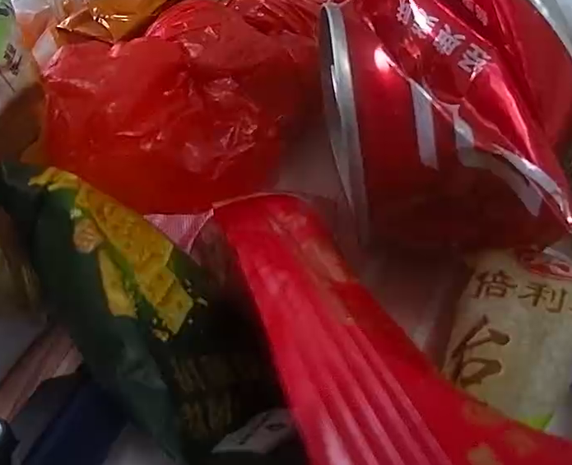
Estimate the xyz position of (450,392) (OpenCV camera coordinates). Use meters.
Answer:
(0.021, 0.021, 0.061)

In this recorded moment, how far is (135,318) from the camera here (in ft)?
0.267

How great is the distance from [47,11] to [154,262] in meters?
0.118

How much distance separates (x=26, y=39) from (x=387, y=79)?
0.433ft

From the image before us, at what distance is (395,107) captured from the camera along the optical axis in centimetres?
7.9

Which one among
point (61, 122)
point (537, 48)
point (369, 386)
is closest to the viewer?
point (369, 386)

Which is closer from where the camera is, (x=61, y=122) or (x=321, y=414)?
(x=321, y=414)

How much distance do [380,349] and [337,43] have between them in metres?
0.053

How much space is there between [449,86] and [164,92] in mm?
62

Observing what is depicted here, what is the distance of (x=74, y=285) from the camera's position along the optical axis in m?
0.085

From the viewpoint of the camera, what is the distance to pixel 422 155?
79 mm

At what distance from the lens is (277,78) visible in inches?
4.72

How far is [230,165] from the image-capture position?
11.4cm

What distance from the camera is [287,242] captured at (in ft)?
0.277

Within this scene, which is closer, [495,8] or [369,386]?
[369,386]

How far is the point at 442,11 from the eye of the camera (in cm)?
9.7

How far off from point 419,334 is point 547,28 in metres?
0.071

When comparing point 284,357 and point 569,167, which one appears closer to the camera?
point 284,357

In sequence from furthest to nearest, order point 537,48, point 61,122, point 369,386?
1. point 61,122
2. point 537,48
3. point 369,386

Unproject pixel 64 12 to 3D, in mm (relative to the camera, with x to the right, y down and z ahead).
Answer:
(-79, -72, 151)

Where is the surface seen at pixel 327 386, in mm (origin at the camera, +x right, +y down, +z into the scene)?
(5, 20, 64)

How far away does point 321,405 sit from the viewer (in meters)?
0.063

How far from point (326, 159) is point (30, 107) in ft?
0.257
